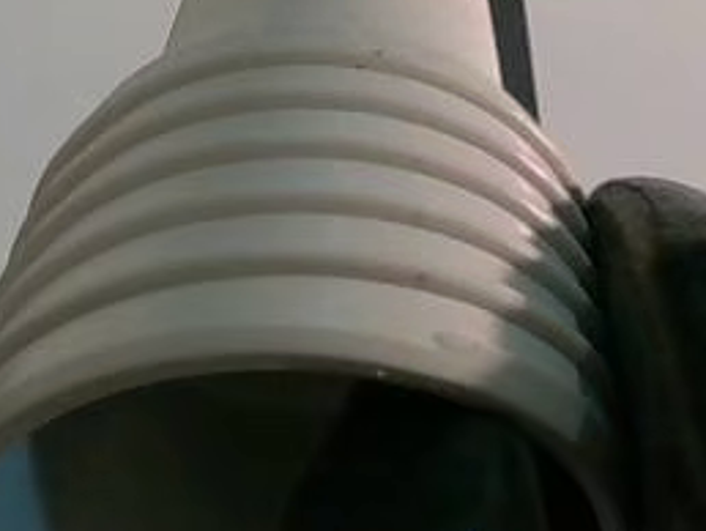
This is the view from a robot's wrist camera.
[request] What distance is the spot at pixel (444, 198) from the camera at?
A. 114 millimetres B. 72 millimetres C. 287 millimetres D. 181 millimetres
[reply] B.
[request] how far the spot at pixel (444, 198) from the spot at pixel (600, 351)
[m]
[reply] 0.014 metres
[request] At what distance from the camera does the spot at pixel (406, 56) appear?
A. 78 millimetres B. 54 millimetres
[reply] A.
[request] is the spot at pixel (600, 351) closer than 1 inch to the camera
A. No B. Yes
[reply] A.
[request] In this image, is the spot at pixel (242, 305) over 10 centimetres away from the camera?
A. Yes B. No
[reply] B.
